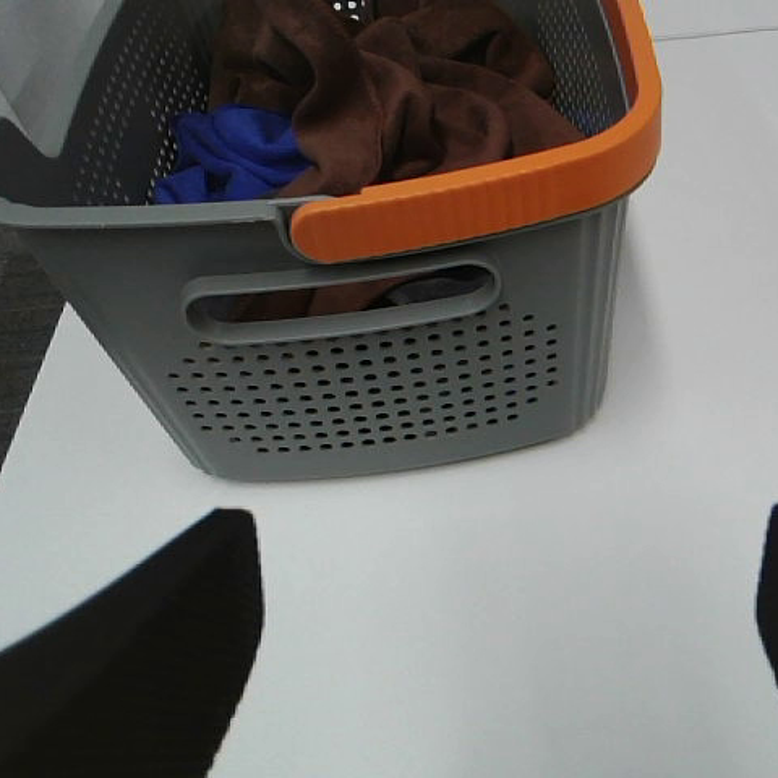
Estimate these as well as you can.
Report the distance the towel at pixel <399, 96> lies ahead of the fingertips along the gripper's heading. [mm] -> I'd say 354 millimetres.
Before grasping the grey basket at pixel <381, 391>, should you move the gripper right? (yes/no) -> No
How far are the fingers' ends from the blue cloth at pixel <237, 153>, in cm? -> I'd put it at 40.6 centimetres.
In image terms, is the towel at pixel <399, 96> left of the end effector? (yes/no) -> Yes
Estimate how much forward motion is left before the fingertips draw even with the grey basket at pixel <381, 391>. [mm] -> 231 millimetres more.
